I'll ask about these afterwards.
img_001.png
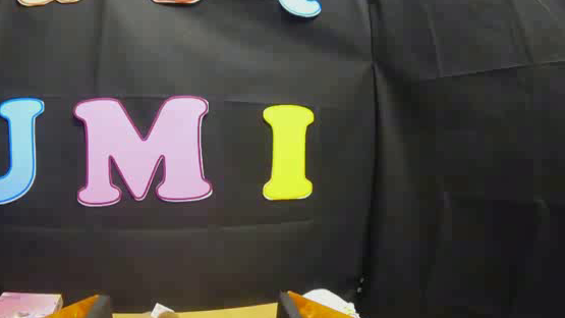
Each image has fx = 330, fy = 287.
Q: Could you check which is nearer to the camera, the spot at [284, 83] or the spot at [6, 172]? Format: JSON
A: {"result": "spot at [6, 172]"}
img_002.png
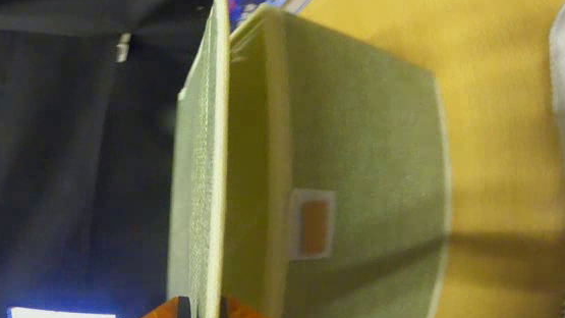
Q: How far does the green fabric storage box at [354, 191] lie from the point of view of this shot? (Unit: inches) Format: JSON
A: {"result_in": 7.8}
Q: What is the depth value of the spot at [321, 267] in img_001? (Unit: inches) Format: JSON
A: {"result_in": 39.6}
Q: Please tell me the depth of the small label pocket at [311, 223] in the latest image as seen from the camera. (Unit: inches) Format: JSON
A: {"result_in": 7.1}
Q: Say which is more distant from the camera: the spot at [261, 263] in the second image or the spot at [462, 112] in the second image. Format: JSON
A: {"result": "spot at [462, 112] in the second image"}
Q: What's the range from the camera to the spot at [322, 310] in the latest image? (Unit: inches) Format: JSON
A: {"result_in": 7.1}
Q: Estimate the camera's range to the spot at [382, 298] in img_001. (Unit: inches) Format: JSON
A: {"result_in": 40.5}
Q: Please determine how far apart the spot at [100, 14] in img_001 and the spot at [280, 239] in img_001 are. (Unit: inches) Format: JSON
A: {"result_in": 34.7}
